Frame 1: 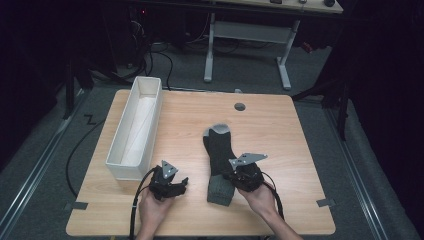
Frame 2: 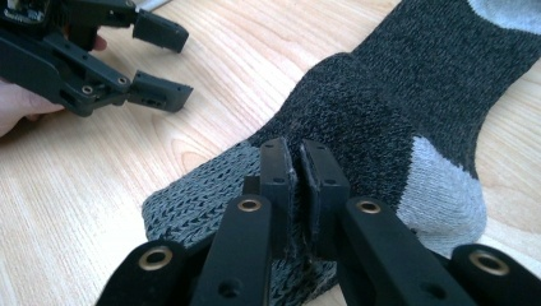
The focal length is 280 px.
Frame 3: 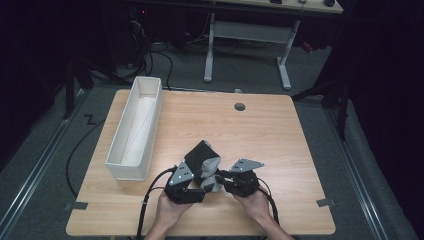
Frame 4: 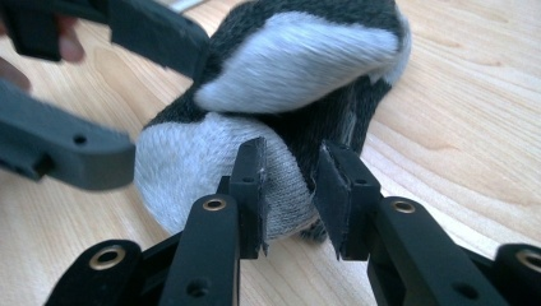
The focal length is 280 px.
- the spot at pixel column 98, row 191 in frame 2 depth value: 18.7 centimetres
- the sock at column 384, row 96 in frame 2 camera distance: 17.4 centimetres
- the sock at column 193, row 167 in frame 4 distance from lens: 10.6 centimetres
